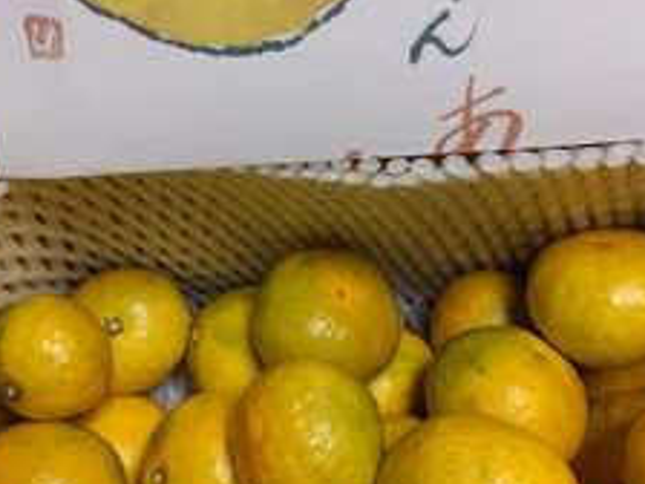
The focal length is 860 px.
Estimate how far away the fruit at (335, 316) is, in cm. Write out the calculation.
Edges: (251, 322), (401, 322)
Real size ~ 6.4 cm
Apparent size = 401 - 251 = 150 px
Depth = focal length * real size / apparent size = 860 * 6.4 / 150 = 36.7 cm
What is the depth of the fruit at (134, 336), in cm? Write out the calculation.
Edges: (109, 270), (153, 388)
Real size ~ 6.0 cm
Apparent size = sqrt((153 - 109)**2 + (388 - 270)**2) = 126 px
Depth = focal length * real size / apparent size = 860 * 6.0 / 126 = 41.0 cm
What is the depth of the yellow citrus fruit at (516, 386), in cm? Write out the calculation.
Edges: (430, 363), (588, 417)
Real size ~ 6.9 cm
Apparent size = sqrt((588 - 430)**2 + (417 - 363)**2) = 167 px
Depth = focal length * real size / apparent size = 860 * 6.9 / 167 = 35.5 cm
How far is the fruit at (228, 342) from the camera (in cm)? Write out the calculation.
Edges: (234, 289), (234, 397)
Real size ~ 5.1 cm
Apparent size = 397 - 289 = 108 px
Depth = focal length * real size / apparent size = 860 * 5.1 / 108 = 40.6 cm
